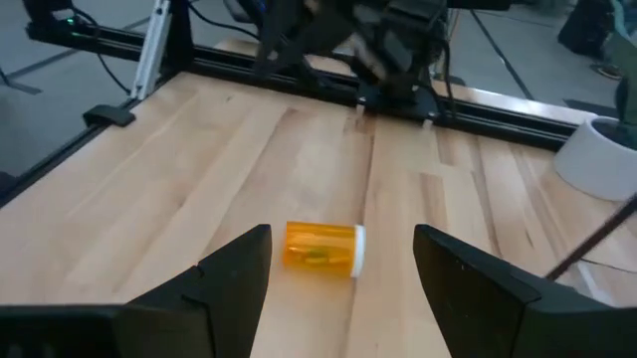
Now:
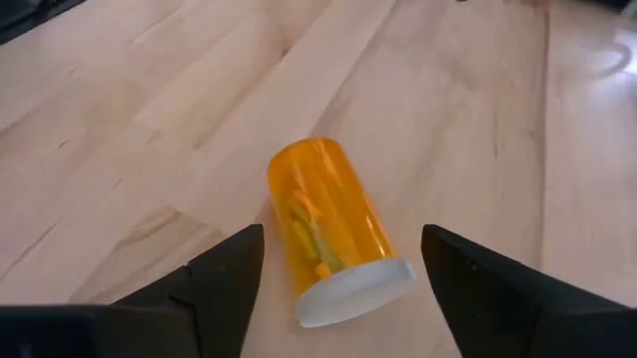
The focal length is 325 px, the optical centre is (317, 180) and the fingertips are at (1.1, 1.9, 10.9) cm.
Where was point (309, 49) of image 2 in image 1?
[198, 199]
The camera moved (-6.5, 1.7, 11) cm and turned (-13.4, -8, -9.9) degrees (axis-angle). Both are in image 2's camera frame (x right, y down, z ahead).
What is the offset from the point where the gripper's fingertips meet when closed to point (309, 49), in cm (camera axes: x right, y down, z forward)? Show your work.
Match in image 1: (198, 199)
Lens distortion: small
With the camera's turn undone = (198, 199) rotated by (13.4, 8, 9.9) degrees = (250, 107)
Shift in x = 250 - 309 = -59 px
Pixels from centre = 250 - 317 = -67 px
Depth = (focal length · move right - pixels from centre · move ahead) / shift = (325 · (-6.5) - (-67) · 11) / (-59) = (-2112.5 - (-737)) / (-59) = -1375.5 / (-59) = 23.3 cm
Right of the camera = (x - centre x) · depth / focal length = (309 - 317) · 23.3 / 325 = -0.6 cm
Down from the camera = (y - centre y) · depth / focal length = (49 - 180) · 23.3 / 325 = -9.4 cm
From the fingertips = (right, down, depth) - fingertips = (-0.6, -9.4, 23.3) - (1.1, 1.9, 10.9) = (-1.7, -11.3, 12.4) cm
Between the fingers? no
